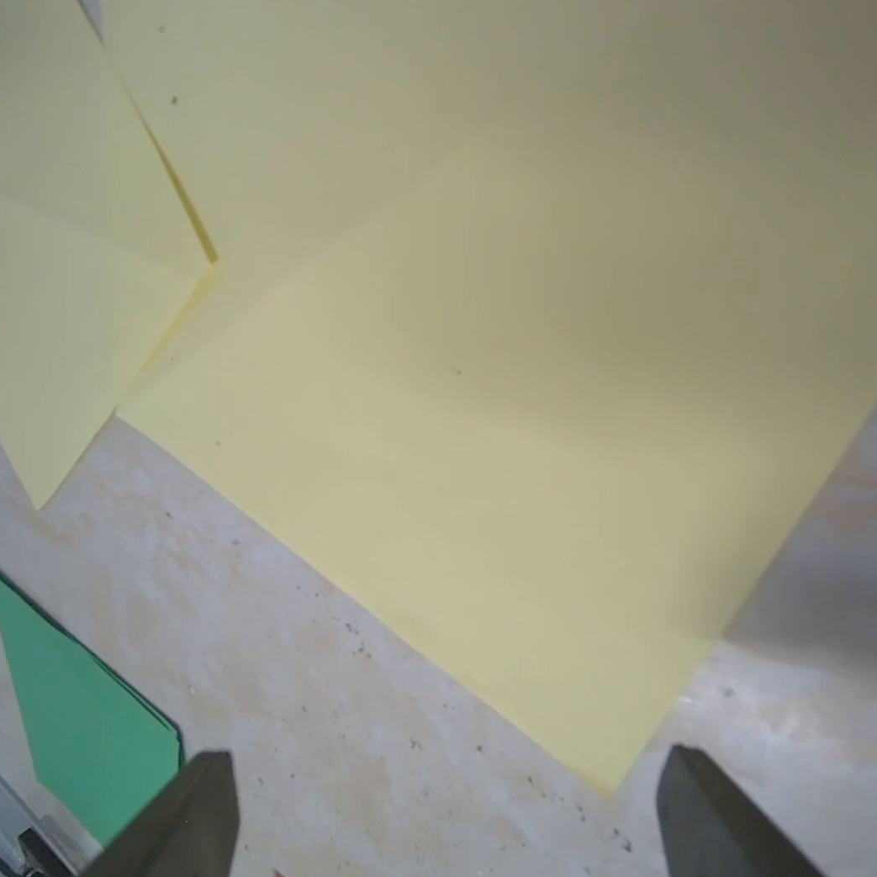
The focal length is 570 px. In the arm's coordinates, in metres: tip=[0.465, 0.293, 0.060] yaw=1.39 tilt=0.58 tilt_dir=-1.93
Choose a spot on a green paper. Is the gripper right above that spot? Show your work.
Green paper: at (107, 747)
Where the gripper would land: (558, 616)
Gap right in the picture ≈ -0.266 m
Gap up in the picture ≈ -0.194 m
Picture right, in the arm's axes = (cos(yaw), sin(yaw)) = (cos(1.39), sin(1.39)) = (0.180, 0.984)
Picture up, in the arm's axes = (-sin(yaw), cos(yaw)) = (-0.984, 0.180)
Move = gap right * picture right + gap up * picture up = -0.266 * (0.180, 0.984) + (-0.194) * (-0.984, 0.180) = (0.143, -0.297) m
New position = tip + move = (0.465, 0.293) + (0.143, -0.297) = (0.608, -0.004) m
Length of the move = sqrt(0.143^2 + (-0.297)^2) = 0.330 m
Lined up (within 0.02 m)? 0.330 >= 0.02, so no
